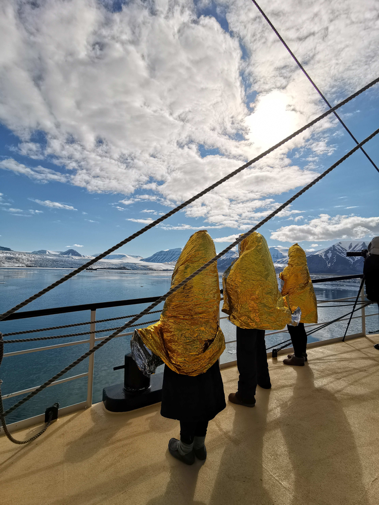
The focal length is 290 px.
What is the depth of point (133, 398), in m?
2.677
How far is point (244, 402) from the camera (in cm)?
269.4
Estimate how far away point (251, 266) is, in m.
2.526
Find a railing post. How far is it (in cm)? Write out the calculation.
Location: (91, 359)
Edge pixels: (87, 407), (94, 310)
Size in pixels = √((94 - 87)² + (407 - 310)²) = 97 px
Physical size ≈ 93.3 cm
Depth = focal length × physical size / size in pixels = 290 × 93.3 / 97 = 278.9 cm
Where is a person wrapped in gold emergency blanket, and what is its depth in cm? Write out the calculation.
Location: (189, 349)
Edge pixels: (187, 462), (193, 234)
Size in pixels = √((193 - 187)² + (462 - 234)²) = 228 px
Physical size ≈ 153.2 cm
Depth = focal length × physical size / size in pixels = 290 × 153.2 / 228 = 194.9 cm
